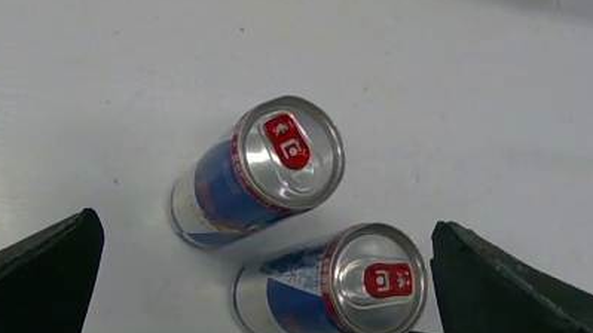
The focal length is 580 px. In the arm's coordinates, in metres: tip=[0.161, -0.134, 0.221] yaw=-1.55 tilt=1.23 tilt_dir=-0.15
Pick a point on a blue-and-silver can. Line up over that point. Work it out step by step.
Blue-and-silver can: at (278, 165)
Where the gripper would land: (118, 294)
Error right in the image ≈ 0.040 m
Error up in the image ≈ 0.046 m
Image right, in the arm's axes = (cos(yaw), sin(yaw)) = (cos(-1.55), sin(-1.55)) = (0.021, -1.000)
Image up, in the arm's axes = (-sin(yaw), cos(yaw)) = (1.000, 0.021)
Move = error right × image right + error up × image up = 0.040 × (0.021, -1.000) + 0.046 × (1.000, 0.021) = (0.047, -0.039) m
New position = tip + move = (0.161, -0.134) + (0.047, -0.039) = (0.208, -0.173) m
Distance to move = √(0.047² + (-0.039)²) = 0.061 m
Lined up before moving (within 0.02 m)? 0.061 ≥ 0.02, so no
